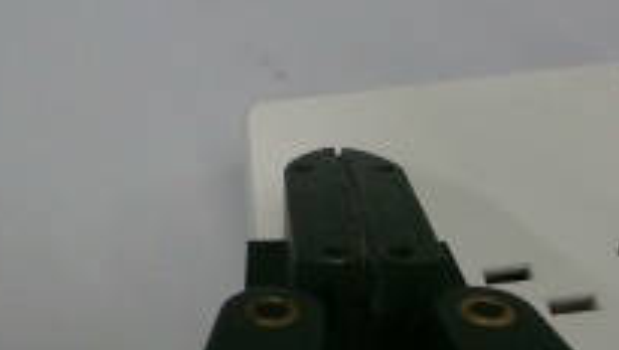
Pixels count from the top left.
> Point 212,276 or point 584,342, which one's closer?
Point 584,342
> Can you see whether point 191,182 or the white power strip near 529,194 is farther from the camera?
Point 191,182
> is point 535,22 closer than 0.29 metres to the camera
Yes
> Which object, point 538,173 or point 113,179, has more distance to the camera?
Point 113,179
> If I'm looking through this camera, how far away is point 538,297?
0.109 metres
